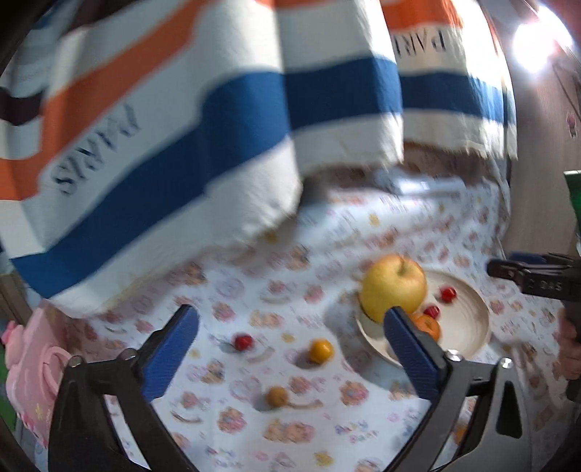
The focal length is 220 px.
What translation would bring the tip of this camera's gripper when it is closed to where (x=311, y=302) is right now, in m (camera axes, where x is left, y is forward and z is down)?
(-0.033, 0.187, 0.053)

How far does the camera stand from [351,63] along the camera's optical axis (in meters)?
0.150

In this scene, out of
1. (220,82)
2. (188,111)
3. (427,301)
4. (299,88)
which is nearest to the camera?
(220,82)

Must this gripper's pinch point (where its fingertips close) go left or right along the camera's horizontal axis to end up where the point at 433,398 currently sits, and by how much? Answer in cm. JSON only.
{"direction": "right", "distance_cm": 4.9}

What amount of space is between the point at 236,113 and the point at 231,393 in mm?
269

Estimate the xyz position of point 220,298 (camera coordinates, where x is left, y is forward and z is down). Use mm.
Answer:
(93, 284, 75)

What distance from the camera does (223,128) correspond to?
0.129m

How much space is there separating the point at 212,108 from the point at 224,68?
1.22 inches

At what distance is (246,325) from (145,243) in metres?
0.182

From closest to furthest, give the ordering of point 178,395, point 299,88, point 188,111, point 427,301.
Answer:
point 188,111 → point 299,88 → point 178,395 → point 427,301

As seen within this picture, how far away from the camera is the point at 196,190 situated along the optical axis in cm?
18.2

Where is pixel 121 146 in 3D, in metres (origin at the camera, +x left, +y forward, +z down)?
(0.161, 0.155, -0.092)

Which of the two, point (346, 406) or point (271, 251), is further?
point (271, 251)

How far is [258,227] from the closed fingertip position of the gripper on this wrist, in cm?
5.8

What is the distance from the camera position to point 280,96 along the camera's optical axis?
0.492ft

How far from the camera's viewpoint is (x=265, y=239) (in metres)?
0.256

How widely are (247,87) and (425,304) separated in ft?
1.095

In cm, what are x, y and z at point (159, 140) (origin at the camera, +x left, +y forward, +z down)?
(11.6, 16.0, -9.1)

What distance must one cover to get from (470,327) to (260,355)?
0.284 meters

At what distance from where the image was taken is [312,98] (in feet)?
0.587

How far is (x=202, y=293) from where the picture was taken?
0.273 metres

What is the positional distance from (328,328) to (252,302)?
0.359ft

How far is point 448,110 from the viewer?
202 mm

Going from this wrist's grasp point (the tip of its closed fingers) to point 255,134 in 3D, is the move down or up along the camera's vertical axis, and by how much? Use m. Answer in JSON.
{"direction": "up", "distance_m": 0.106}

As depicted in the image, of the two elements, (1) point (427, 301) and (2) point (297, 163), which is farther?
(1) point (427, 301)

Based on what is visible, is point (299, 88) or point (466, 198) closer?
point (299, 88)

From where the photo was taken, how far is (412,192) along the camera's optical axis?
0.275 metres
